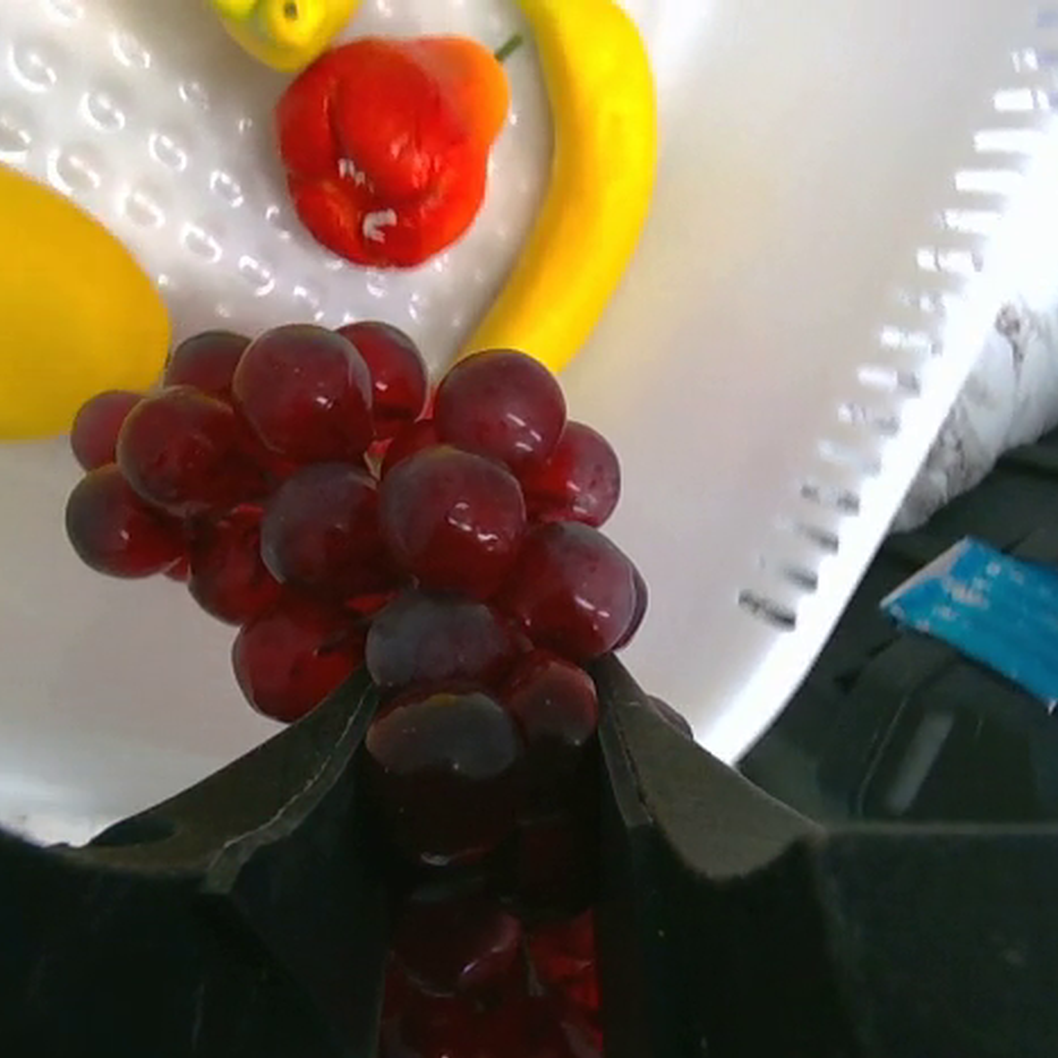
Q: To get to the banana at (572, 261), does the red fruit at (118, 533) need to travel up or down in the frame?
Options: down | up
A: up
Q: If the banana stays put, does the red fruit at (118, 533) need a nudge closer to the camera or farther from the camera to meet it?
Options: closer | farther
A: farther
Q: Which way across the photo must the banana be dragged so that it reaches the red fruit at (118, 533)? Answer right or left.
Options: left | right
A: left
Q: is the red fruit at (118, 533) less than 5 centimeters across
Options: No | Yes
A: Yes
